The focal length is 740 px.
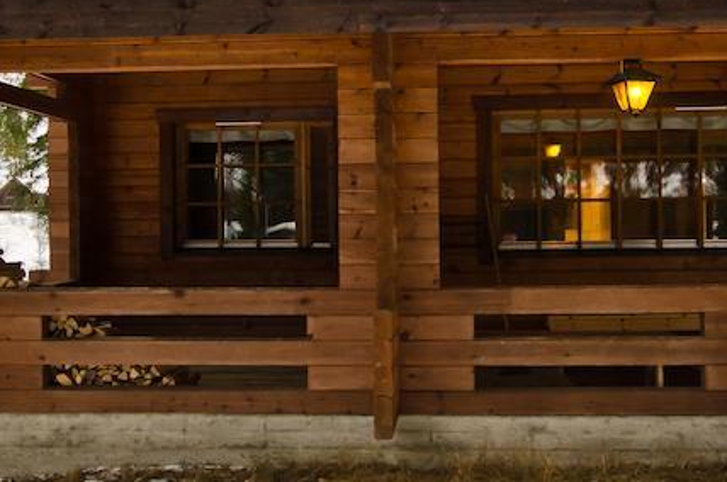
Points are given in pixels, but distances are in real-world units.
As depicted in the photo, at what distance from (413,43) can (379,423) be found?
7.52 ft

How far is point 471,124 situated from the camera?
251 inches

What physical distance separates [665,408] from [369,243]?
2079 mm

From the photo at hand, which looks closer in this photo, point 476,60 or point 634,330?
point 476,60

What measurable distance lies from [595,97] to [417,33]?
240cm

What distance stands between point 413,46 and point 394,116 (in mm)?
457

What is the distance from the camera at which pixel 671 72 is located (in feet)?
19.5

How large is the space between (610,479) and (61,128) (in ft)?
17.5

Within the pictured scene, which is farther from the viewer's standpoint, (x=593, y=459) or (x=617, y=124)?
(x=617, y=124)

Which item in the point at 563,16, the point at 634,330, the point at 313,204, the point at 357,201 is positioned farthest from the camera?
the point at 313,204

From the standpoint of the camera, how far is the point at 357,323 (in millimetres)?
4601

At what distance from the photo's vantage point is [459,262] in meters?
6.36

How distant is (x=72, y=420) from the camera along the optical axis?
488 centimetres

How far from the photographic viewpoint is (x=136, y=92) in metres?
6.96

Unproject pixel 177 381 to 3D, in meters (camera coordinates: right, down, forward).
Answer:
(-1.25, 0.95, 5.26)

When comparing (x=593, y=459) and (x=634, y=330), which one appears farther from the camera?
(x=634, y=330)

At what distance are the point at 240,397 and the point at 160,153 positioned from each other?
9.87 feet

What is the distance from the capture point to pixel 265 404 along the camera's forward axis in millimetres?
4664

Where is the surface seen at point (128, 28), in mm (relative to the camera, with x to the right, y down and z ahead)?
(-1288, -1194, 4182)

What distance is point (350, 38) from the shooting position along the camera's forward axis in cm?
449

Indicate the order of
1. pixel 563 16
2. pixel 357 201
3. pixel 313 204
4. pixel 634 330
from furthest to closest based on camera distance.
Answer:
pixel 313 204 → pixel 634 330 → pixel 357 201 → pixel 563 16

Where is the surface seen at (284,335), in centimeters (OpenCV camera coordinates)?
(-62, 77, 624)

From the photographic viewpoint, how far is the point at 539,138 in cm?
627
